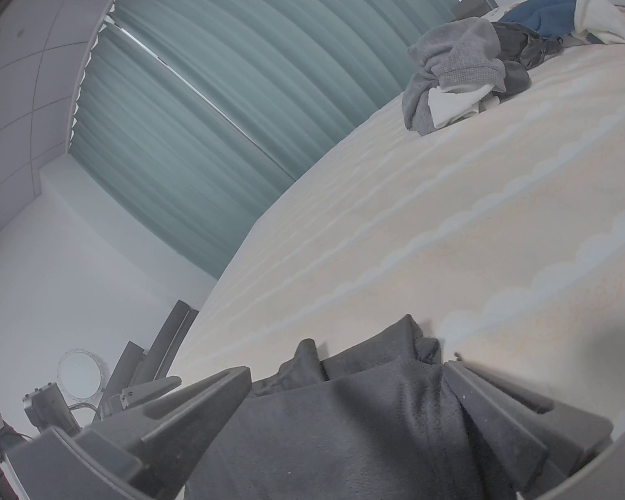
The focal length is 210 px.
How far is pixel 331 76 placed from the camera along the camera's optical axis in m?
1.121

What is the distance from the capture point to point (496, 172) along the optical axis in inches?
5.04

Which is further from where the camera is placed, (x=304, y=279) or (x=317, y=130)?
(x=317, y=130)

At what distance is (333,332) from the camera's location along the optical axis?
0.164m

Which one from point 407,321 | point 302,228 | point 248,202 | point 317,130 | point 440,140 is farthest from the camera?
point 248,202

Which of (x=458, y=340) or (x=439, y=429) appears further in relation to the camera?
(x=458, y=340)

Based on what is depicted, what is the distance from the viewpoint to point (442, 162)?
0.197 meters

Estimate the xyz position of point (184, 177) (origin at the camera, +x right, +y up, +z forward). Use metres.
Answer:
(-1.134, 0.635, 1.707)

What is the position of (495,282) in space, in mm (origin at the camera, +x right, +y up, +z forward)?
(97, -16, 87)

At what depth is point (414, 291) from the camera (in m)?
0.128

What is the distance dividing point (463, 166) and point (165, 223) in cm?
256.1

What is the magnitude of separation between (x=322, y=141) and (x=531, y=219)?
1.506 m

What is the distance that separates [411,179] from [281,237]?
1.203 feet

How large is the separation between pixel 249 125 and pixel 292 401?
1.663m

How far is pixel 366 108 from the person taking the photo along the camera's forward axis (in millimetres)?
1213

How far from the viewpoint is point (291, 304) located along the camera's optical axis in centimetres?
25.5

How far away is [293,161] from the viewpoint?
1516 mm

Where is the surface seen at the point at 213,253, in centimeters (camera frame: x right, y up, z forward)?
(-108.4, -3.4, 224.0)

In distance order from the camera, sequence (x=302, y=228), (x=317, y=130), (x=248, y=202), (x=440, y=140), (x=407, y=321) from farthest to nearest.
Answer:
(x=248, y=202), (x=317, y=130), (x=302, y=228), (x=440, y=140), (x=407, y=321)

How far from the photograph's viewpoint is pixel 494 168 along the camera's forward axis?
0.433 ft

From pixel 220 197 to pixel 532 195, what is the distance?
6.512ft

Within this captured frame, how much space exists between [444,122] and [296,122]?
134.2 centimetres

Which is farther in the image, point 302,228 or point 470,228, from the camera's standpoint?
point 302,228
